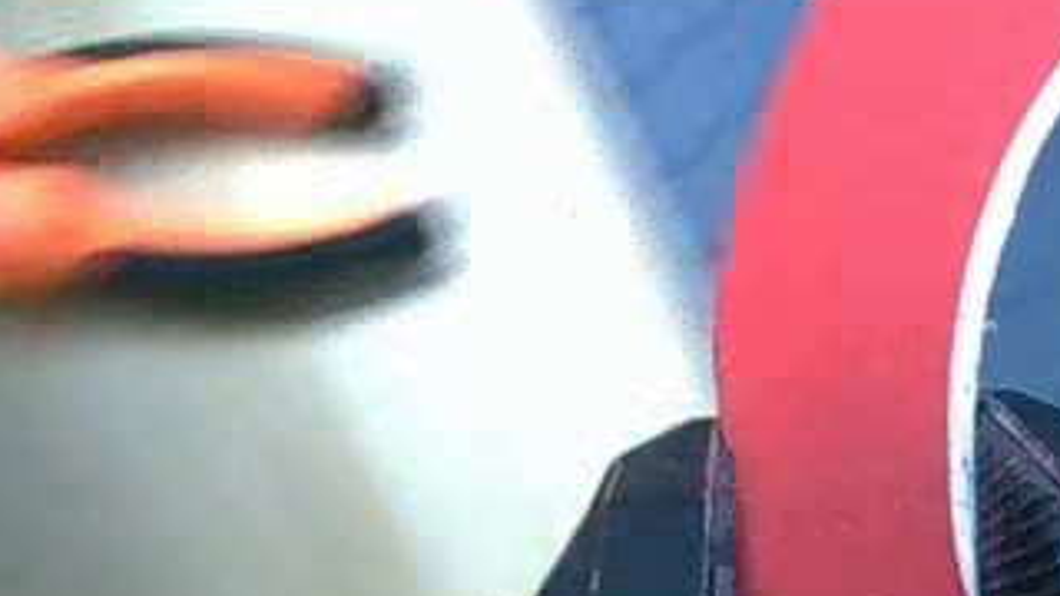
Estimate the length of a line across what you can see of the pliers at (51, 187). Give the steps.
Physical span ~ 4.2 cm
Edges: (50, 59), (53, 290)
Span in pixels = sqrt((53 - 50)**2 + (290 - 59)**2) = 231 px
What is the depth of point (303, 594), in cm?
23.7
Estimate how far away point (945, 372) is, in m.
0.09
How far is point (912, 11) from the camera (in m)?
0.09
